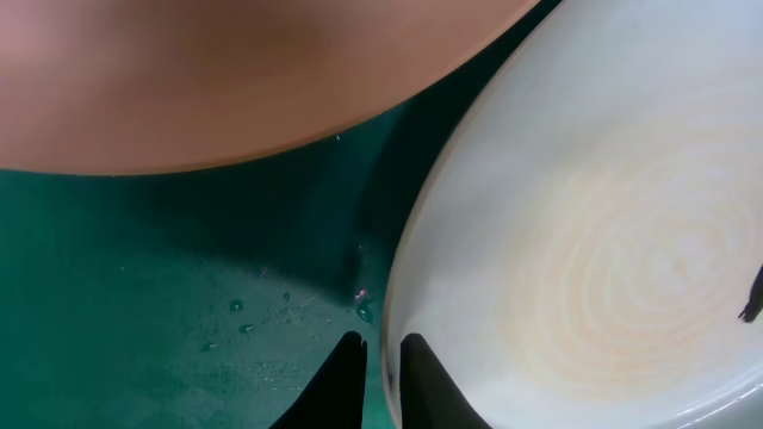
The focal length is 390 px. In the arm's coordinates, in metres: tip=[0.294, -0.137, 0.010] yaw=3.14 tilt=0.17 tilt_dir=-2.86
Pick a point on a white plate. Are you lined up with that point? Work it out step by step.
White plate: pixel (578, 260)
Where the gripper would land: (371, 315)
Error right in the picture ≈ 0.059 m
Error up in the picture ≈ 0.014 m
Picture right, in the arm's axes = (cos(yaw), sin(yaw)) = (cos(3.14), sin(3.14)) = (-1.000, 0.002)
Picture up, in the arm's axes = (-sin(yaw), cos(yaw)) = (-0.002, -1.000)
Move = error right · picture right + error up · picture up = 0.059 · (-1.000, 0.002) + 0.014 · (-0.002, -1.000) = (-0.059, -0.014) m
Target = tip + move = (0.294, -0.137) + (-0.059, -0.014) = (0.235, -0.151) m
Length of the move = √((-0.059)² + (-0.014)²) = 0.061 m
Lined up (within 0.02 m)? 0.061 ≥ 0.02, so no
